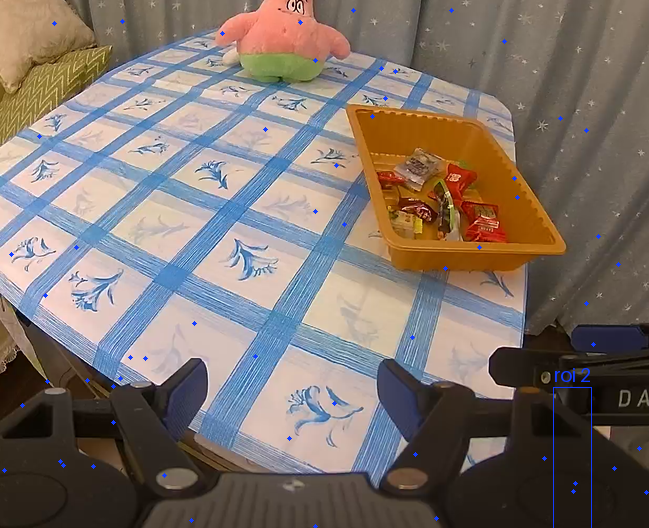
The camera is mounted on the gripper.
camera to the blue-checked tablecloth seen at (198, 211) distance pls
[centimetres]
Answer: The camera is 43.0 centimeters from the blue-checked tablecloth seen at (198, 211).
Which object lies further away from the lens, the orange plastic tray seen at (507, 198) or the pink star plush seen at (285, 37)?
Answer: The pink star plush.
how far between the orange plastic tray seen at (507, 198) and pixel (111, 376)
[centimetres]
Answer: ~48.6 centimeters
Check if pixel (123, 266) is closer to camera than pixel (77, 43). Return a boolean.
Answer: True
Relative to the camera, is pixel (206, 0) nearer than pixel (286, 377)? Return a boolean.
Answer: False
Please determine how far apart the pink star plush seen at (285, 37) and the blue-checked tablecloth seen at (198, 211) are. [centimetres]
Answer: About 37.9 centimeters apart.
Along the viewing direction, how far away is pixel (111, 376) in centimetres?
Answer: The depth is 29.2 centimeters.
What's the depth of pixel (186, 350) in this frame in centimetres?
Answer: It's roughly 31.3 centimeters from the lens.
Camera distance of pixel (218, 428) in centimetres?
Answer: The camera is 27.3 centimeters from pixel (218, 428).
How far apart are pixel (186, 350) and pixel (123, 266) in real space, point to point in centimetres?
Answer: It comes to 12.3 centimeters.
